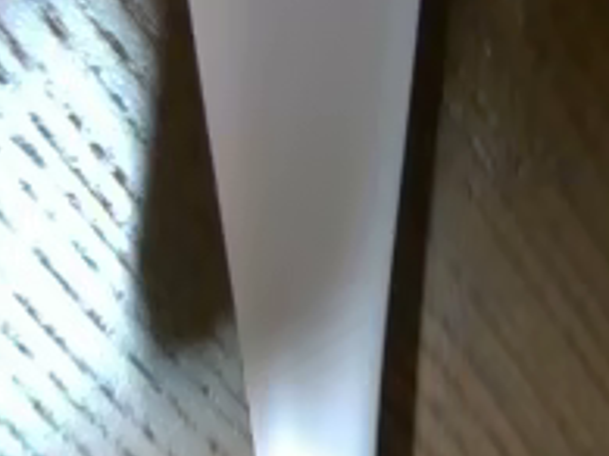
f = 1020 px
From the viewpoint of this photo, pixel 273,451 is 11.6 cm away.
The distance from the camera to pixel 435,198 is 10.3 cm.
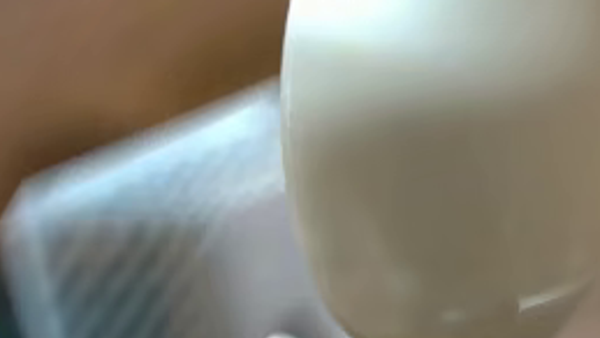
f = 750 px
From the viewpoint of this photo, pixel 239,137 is 27.3 cm away.
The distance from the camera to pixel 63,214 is 30.5 cm.
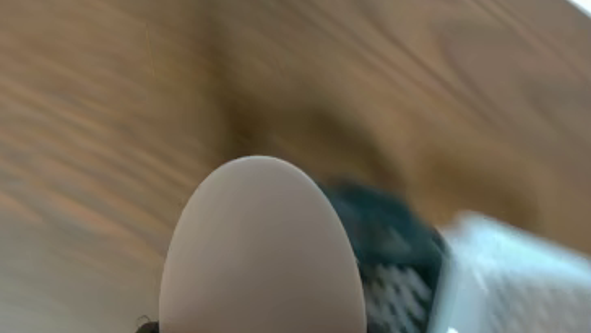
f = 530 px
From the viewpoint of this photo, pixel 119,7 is 32.8 cm away.
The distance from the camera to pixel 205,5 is 35.3 cm.
